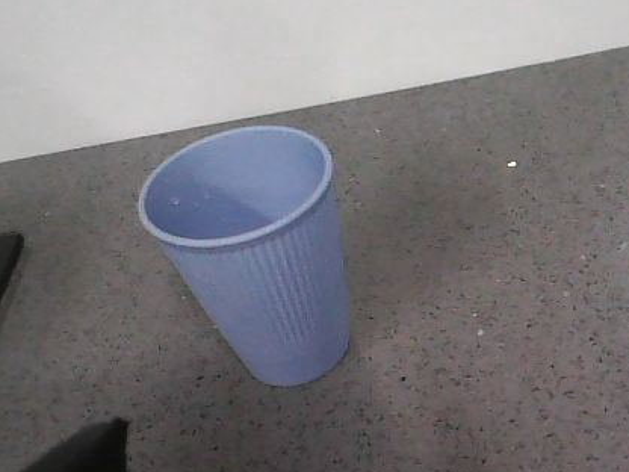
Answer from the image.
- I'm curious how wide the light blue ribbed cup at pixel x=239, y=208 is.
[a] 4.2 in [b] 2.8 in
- b
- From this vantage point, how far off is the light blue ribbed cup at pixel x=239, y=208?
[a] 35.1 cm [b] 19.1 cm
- a
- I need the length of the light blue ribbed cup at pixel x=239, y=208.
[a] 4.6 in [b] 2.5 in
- a
